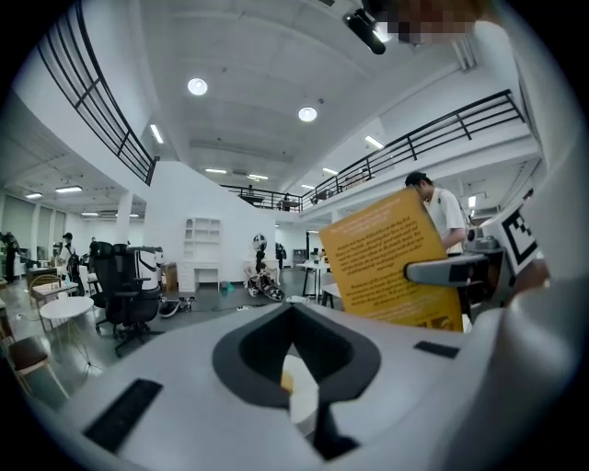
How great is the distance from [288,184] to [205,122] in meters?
5.445

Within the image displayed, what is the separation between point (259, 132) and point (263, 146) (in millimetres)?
863

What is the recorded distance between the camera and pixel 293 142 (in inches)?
221.14

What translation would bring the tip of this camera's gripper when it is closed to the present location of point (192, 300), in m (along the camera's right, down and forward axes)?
(-2.037, 1.255, 2.179)

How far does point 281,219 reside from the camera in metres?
6.092

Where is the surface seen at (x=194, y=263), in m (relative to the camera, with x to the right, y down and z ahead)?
(-2.360, 0.670, 2.875)

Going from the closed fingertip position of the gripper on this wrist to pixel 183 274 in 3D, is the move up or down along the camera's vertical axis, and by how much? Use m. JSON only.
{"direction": "down", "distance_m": 0.876}

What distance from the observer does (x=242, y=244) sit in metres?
3.924

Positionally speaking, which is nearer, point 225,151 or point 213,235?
point 213,235

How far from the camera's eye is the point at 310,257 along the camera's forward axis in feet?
29.208

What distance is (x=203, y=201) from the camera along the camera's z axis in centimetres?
342.9

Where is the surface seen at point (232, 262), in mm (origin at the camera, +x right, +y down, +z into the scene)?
(-1752, 777, 3747)

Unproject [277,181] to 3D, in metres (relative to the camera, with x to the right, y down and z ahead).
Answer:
(-1.098, -3.645, 8.994)

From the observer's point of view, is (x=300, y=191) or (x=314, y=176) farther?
(x=300, y=191)

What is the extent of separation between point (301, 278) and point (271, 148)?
6.098 m

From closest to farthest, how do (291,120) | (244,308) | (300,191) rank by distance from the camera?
(244,308) → (291,120) → (300,191)

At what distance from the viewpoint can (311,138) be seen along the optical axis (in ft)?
17.419

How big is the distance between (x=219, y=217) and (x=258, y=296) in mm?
2378

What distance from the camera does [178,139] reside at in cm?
378.9

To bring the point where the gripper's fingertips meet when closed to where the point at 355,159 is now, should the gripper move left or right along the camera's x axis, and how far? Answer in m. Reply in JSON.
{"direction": "right", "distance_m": 3.144}

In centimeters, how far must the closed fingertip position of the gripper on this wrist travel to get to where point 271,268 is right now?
390.5

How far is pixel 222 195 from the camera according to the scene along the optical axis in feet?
12.132

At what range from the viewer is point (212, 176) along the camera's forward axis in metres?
7.481

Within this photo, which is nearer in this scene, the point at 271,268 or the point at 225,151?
the point at 271,268

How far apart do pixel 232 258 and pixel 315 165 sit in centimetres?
523.2

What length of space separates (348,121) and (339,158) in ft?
8.262

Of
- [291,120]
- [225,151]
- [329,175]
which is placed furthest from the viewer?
[329,175]
